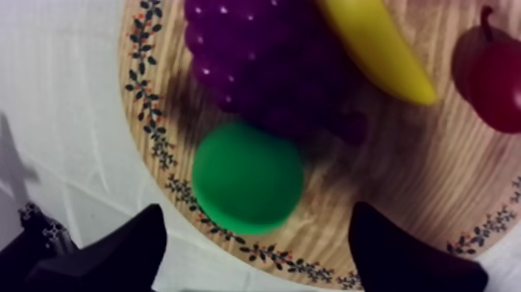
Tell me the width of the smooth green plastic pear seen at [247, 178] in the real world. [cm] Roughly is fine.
6 centimetres.
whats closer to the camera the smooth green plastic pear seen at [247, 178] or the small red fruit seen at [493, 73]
The small red fruit.
